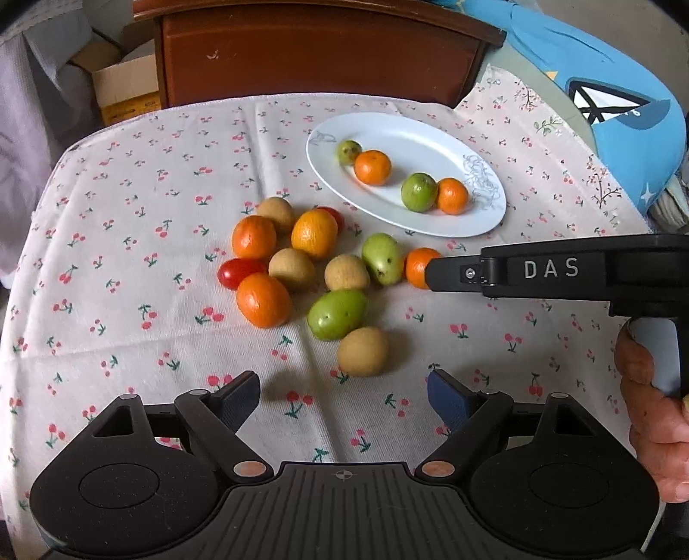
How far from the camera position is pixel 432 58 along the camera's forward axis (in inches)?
13.81

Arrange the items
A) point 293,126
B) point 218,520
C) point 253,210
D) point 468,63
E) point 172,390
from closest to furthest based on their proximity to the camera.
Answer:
point 218,520, point 172,390, point 253,210, point 293,126, point 468,63

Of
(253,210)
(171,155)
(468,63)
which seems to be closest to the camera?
(253,210)

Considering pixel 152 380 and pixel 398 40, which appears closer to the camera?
pixel 152 380

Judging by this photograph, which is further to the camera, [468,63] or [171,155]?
[468,63]

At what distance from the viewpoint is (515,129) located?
1.148 feet

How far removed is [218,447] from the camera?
0.068 meters

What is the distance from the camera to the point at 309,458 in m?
0.145

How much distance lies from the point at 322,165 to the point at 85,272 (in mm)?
211

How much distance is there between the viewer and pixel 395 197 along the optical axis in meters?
0.263

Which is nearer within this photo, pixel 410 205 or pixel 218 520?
pixel 218 520

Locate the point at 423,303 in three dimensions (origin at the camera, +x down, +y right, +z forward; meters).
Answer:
(0.003, 0.052, 0.211)

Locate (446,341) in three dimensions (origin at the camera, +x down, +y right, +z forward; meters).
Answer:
(0.028, 0.064, 0.197)

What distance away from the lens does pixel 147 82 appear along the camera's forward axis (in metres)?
0.349

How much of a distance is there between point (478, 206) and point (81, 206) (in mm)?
370

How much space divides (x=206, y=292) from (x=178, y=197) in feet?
0.345

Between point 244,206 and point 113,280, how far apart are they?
0.116 meters

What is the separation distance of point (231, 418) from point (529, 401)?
0.180 meters

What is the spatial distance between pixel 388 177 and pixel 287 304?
172 millimetres

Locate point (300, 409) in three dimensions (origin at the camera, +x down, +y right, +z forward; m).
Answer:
(0.058, -0.024, 0.160)

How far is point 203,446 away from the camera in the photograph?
0.226 ft

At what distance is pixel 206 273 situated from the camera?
0.198 m

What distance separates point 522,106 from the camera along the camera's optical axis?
32.7cm
